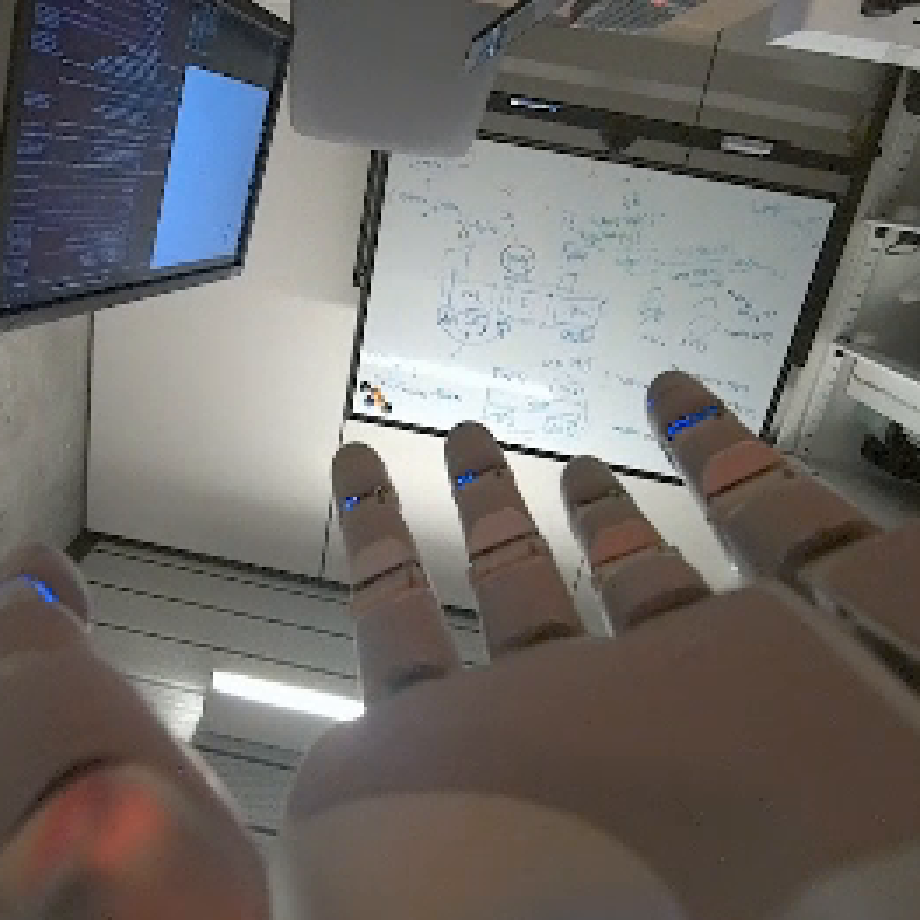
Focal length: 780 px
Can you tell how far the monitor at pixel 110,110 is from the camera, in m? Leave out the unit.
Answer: 0.845
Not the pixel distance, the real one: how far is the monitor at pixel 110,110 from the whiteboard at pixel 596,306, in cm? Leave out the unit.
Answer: 157.7
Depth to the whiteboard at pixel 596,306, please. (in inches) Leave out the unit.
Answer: 83.6
